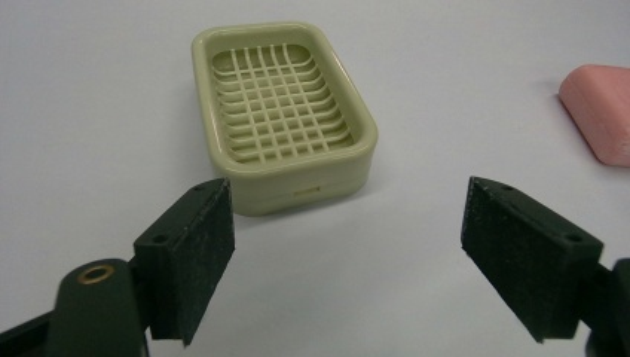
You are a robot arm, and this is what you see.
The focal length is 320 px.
- the point at (288, 314) distance from lens (inches): 5.5
- the point at (179, 211) distance from viewpoint (inches): 3.1
- depth at the point at (391, 91) (inches): 9.2
- closer to camera (the point at (507, 255) vs the point at (504, 23)): point at (507, 255)
- lens-to-point at (278, 88) distance (inches): 7.9
- distance the point at (520, 271) to the point at (391, 91) (inches): 7.1
- true distance the point at (504, 23) to the point at (179, 211) (inches): 13.8
